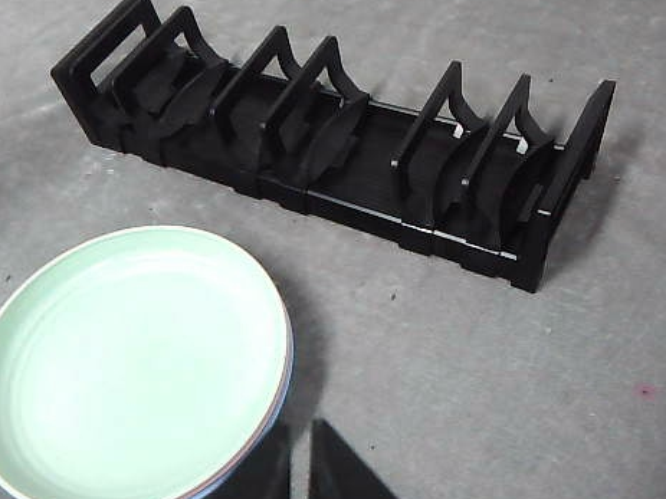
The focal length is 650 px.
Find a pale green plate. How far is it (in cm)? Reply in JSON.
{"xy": [131, 371], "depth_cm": 43.0}
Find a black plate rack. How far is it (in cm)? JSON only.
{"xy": [469, 191], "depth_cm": 39.6}
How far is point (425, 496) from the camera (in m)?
0.362
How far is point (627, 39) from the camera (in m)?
0.538
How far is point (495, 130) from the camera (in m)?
0.404
